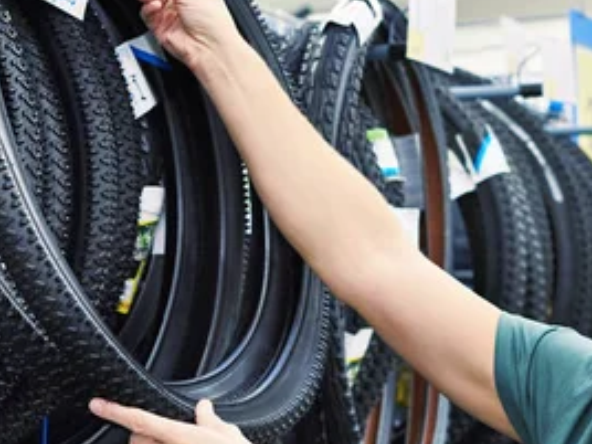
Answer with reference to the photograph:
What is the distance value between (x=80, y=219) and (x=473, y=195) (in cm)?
141

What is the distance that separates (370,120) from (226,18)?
769 millimetres

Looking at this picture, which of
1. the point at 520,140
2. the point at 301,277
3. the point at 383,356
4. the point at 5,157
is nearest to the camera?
the point at 5,157

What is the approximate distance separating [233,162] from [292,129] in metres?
0.19

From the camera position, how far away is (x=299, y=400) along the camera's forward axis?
81.1 inches

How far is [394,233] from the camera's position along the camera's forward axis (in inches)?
79.7

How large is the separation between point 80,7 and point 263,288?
0.48 meters

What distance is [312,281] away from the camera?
7.27ft

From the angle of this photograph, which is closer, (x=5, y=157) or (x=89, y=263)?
(x=5, y=157)

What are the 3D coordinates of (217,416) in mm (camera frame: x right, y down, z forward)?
(-91, 225, 1831)

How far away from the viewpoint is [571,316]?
137 inches

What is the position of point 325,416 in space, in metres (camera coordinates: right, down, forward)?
(0.05, 0.29, 2.39)

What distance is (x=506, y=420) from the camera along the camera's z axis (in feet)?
6.66

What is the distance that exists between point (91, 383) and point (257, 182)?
47 centimetres

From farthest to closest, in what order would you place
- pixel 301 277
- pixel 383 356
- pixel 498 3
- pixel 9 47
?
pixel 498 3
pixel 383 356
pixel 301 277
pixel 9 47

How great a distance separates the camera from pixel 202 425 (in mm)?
1709

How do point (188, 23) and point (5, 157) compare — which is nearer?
point (5, 157)

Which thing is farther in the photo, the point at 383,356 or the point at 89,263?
the point at 383,356

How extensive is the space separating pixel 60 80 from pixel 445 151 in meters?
1.07

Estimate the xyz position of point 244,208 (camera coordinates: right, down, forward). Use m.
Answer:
(-0.07, -0.02, 2.19)

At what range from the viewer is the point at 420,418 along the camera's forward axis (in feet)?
9.81

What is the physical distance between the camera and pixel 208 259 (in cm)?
221

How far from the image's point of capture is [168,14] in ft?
6.70
